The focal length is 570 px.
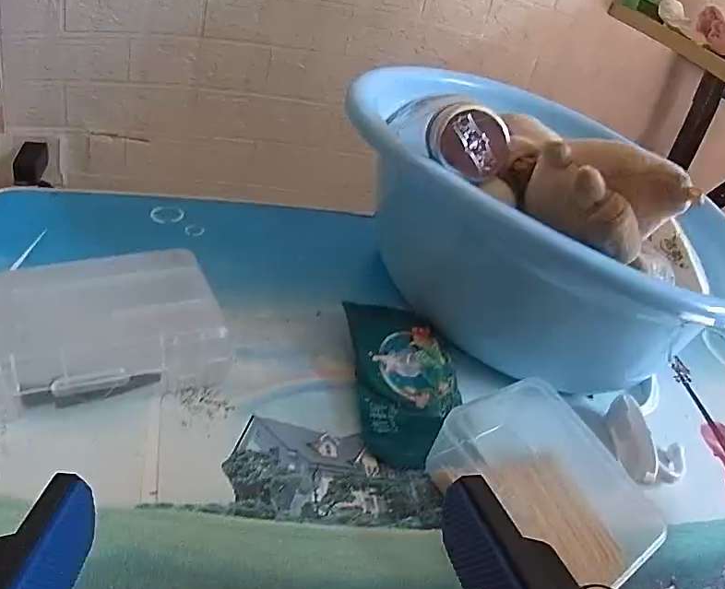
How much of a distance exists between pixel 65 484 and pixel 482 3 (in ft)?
2.661

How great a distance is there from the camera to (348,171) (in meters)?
0.871

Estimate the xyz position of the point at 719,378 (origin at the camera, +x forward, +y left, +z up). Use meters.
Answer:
(0.345, -0.258, -0.053)

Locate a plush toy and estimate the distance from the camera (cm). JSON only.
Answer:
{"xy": [594, 196], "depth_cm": 18.8}

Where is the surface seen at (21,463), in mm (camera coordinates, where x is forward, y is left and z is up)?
(168, 119, -60)

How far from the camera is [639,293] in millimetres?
185

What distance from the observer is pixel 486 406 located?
0.689 ft

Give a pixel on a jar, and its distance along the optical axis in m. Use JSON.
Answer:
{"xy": [464, 141], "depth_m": 0.210}

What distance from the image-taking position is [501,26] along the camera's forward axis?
2.459 feet

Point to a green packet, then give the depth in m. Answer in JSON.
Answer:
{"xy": [401, 383], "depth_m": 0.239}

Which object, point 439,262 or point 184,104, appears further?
point 184,104

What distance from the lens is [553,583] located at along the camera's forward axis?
0.078 meters

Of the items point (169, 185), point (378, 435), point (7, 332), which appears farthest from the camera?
point (169, 185)

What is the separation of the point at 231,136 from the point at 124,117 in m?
0.162

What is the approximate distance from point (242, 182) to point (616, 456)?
721mm

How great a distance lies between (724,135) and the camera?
88.2cm

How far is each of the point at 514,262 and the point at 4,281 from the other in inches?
7.99

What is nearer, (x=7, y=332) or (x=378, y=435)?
(x=7, y=332)

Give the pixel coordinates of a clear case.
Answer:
(77,328)

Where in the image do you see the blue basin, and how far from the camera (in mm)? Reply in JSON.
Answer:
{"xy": [539, 306], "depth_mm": 226}

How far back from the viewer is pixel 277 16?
0.698 meters

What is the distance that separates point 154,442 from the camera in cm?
19.3
